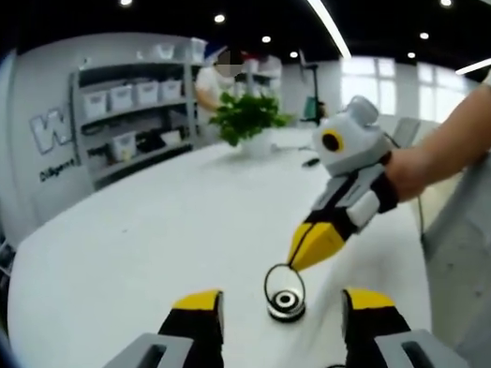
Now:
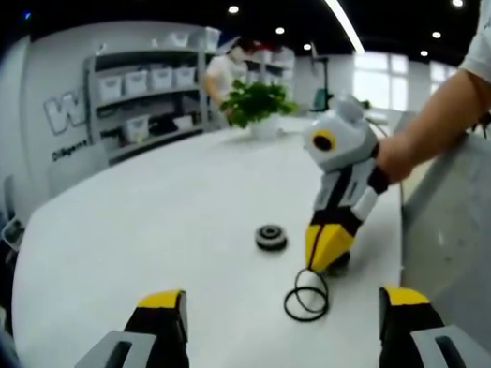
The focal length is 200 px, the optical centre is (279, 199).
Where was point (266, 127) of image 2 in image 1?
[259, 144]
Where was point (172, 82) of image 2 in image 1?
[158, 97]
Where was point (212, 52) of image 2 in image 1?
[198, 64]
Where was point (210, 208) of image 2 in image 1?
[205, 257]
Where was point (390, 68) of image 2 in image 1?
[377, 72]
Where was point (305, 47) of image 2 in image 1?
[292, 54]
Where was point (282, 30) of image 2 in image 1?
[268, 38]
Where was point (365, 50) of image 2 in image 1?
[352, 54]
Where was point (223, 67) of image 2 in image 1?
[211, 79]
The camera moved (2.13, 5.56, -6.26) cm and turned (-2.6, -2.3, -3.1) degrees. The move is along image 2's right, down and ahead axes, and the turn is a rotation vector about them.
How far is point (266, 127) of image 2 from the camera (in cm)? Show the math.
In image 1: (259, 144)
Lens distortion: small
Without the rotation = (259, 144) rotated by (2.6, 2.3, 3.1) degrees = (270, 133)
Disparity in y = 133 - 127 = 6 px, too small to triangulate
Depth by eye: about 90.4 cm
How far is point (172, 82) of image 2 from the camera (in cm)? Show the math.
In image 1: (158, 97)
Lens distortion: too large to triangulate
Depth by eye: about 182.6 cm
